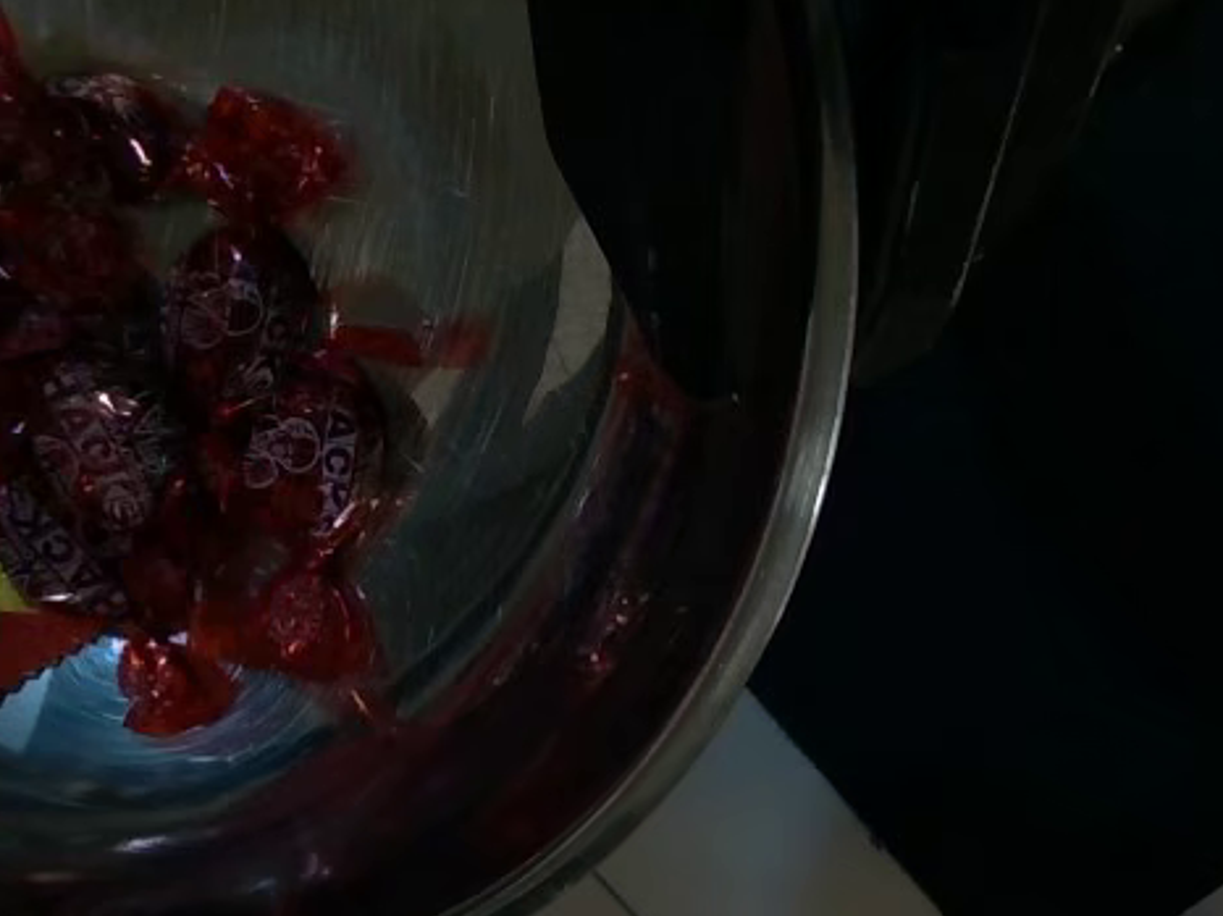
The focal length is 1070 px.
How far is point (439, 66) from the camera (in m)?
0.13
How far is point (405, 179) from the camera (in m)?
0.13
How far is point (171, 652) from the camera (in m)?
0.15
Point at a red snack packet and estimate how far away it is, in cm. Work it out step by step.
Position in the image: (261, 161)
Endpoints: (204, 128), (325, 196)
Size in the image = √((325 − 204)² + (196 − 128)²) = 139 px
Actual size ≈ 1.7 cm
Distance = focal length × actual size ÷ size in the image = 1070 × 1.7 ÷ 139 = 13.1 cm
